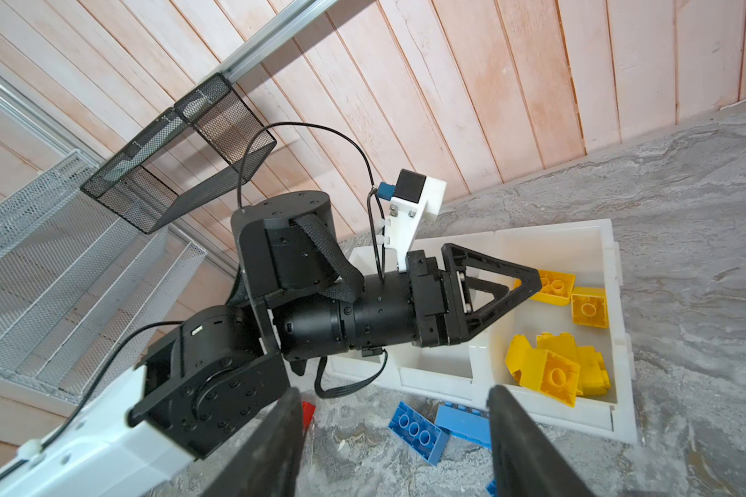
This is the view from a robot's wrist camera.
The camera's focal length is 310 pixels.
If the image were flipped top-to-bottom, would the yellow lego at x=589, y=298 lie to the right or left of the blue lego at x=427, y=439?
Answer: right
If you flipped this picture across its horizontal axis, on which side of the blue lego at x=427, y=439 would the yellow lego at x=589, y=298 be: right or left?
Answer: right
Sliding a ruler held flat across the picture from its top edge downward, which of the yellow lego at x=589, y=298 or the blue lego at x=427, y=439 does the ruler reach first?
Answer: the yellow lego
